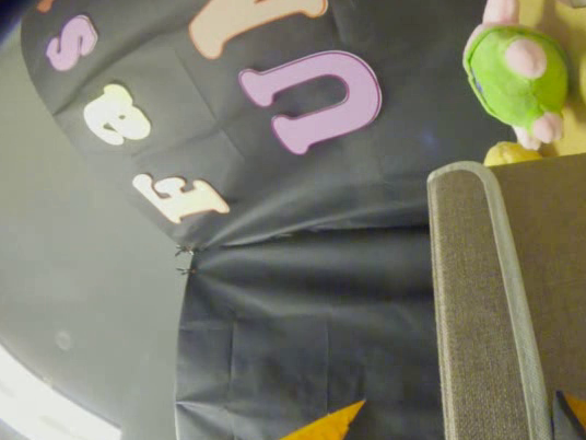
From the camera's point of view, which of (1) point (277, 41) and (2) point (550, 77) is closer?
(2) point (550, 77)

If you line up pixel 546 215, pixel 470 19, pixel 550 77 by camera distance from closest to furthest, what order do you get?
1. pixel 546 215
2. pixel 550 77
3. pixel 470 19

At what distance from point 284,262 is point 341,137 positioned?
22.16 inches

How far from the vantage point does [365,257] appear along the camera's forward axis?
3.674 ft

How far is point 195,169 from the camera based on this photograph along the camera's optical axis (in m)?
1.21

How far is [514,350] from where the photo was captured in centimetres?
11.8

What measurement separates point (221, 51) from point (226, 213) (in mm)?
726

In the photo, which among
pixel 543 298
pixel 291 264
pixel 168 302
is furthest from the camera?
pixel 168 302

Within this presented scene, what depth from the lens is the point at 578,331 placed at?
0.12 m

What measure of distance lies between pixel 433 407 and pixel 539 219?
31.92 inches

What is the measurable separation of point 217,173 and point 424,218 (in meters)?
0.72

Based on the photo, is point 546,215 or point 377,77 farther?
point 377,77

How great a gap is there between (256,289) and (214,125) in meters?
0.66

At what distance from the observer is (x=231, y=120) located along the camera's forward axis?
3.264ft

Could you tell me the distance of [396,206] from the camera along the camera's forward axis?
3.652ft

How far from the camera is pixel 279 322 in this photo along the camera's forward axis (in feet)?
3.82

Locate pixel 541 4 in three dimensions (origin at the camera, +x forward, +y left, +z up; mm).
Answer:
(279, -236, 312)

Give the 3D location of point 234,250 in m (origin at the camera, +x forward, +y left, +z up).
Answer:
(1.495, 0.250, -0.131)

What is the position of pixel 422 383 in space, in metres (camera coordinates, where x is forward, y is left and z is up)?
(0.793, -0.302, -0.485)

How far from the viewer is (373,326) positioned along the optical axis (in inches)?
38.15

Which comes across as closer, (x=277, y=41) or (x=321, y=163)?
(x=277, y=41)

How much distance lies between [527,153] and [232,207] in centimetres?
107.2

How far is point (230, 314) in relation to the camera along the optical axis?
1.31 meters
